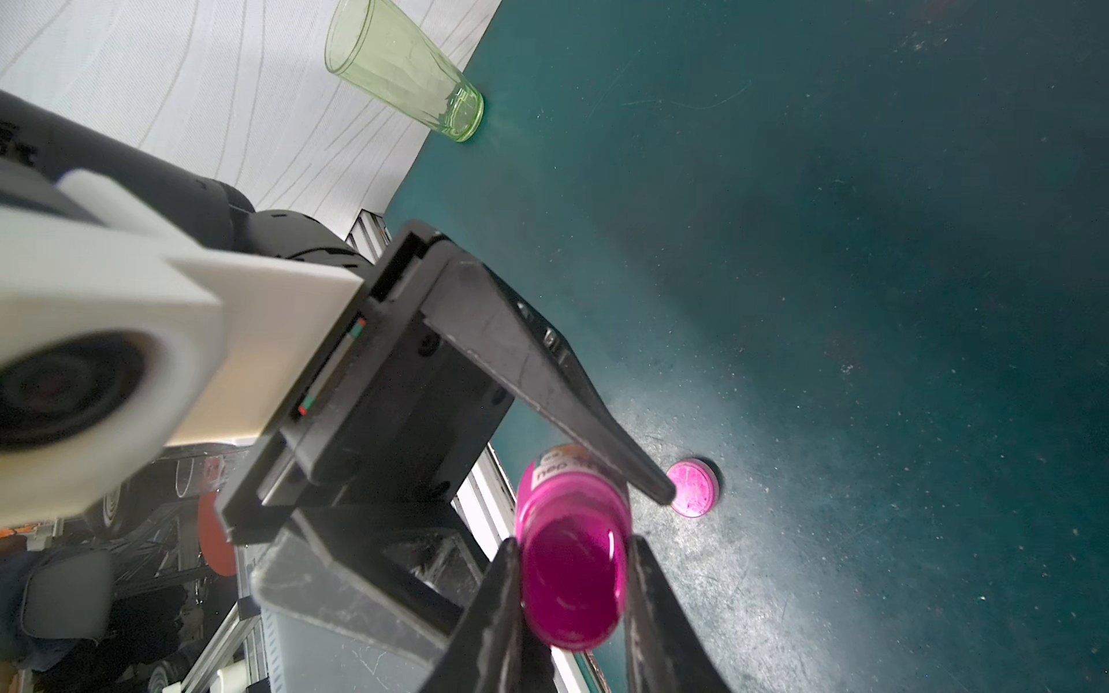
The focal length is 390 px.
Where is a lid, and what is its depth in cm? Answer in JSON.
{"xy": [696, 488], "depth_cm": 25.4}
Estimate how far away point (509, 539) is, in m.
0.094
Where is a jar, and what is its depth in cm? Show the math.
Pixel: (573, 576)
Opposite edges: (520, 546), (627, 550)
Apparent size = √((627 - 520)² + (550 - 546)²) = 107 px
Actual size ≈ 2.5 cm
Depth = focal length · actual size / apparent size = 390 · 2.5 / 107 = 9.1 cm
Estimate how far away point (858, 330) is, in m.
0.223
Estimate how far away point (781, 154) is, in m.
0.260
